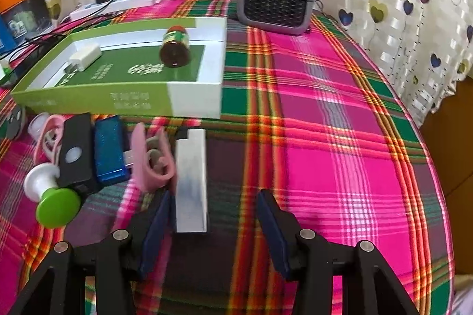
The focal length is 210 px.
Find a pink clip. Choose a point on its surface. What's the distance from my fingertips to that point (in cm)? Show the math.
Where the fingertips would meet: at (213, 198), depth ≈ 12.9 cm
Pink clip: at (149, 179), depth ≈ 11.4 cm
Forward = object depth - fingertip depth = 11.4 - 12.9 = -1.5 cm
Right of the fingertips ≈ -3.6 cm
Down from the fingertips ≈ -1.5 cm
Total distance = √(forward² + right² + down²) = √((-1.5)² + (-3.6)² + (-1.5)²) = 4.2 cm
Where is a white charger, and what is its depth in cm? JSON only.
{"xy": [90, 53], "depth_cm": 22.1}
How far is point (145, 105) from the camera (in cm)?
15.8
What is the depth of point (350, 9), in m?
0.376
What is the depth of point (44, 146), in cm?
13.0
